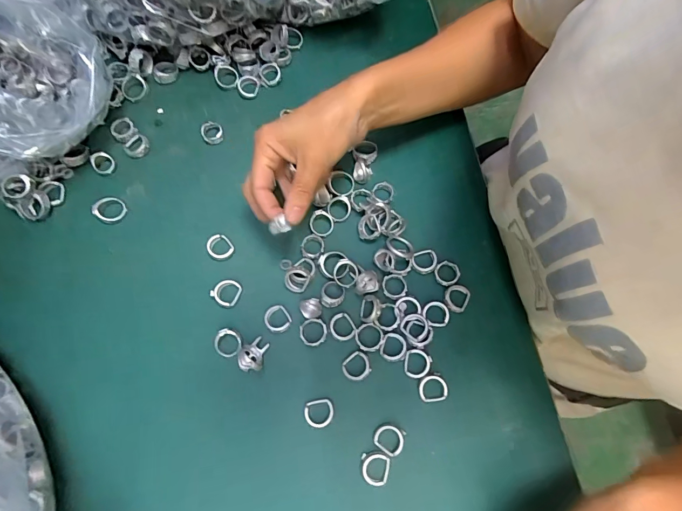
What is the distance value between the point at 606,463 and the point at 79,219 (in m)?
1.312

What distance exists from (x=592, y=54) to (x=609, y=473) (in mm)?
1214

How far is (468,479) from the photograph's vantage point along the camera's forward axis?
30.7 cm

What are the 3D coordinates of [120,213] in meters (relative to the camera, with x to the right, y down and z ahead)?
(-0.210, -0.041, 0.387)

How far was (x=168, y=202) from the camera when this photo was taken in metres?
0.394

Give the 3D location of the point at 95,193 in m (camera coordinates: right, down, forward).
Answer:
(-0.237, -0.060, 0.393)

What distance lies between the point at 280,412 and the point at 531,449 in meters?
0.214

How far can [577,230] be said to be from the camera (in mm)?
209

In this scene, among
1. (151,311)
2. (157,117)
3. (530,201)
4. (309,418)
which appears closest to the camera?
(530,201)

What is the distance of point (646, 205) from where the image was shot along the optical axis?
0.178 meters

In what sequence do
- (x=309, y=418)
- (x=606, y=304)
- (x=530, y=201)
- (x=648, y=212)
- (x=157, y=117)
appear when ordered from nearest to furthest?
(x=648, y=212) < (x=606, y=304) < (x=530, y=201) < (x=309, y=418) < (x=157, y=117)

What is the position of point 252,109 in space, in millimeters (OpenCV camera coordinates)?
(-94, -157, 422)

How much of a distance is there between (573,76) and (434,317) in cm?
21.1

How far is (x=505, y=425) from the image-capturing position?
0.315 meters

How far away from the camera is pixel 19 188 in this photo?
381 mm

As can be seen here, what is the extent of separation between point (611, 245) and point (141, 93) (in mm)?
459

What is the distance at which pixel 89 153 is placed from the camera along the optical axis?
0.399 metres

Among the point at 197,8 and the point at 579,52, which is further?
the point at 197,8

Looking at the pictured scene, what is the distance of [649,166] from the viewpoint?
176mm

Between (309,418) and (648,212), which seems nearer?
(648,212)

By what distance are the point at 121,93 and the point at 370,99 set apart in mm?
290

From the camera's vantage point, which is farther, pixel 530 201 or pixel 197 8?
pixel 197 8

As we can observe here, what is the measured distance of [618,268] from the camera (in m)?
0.191
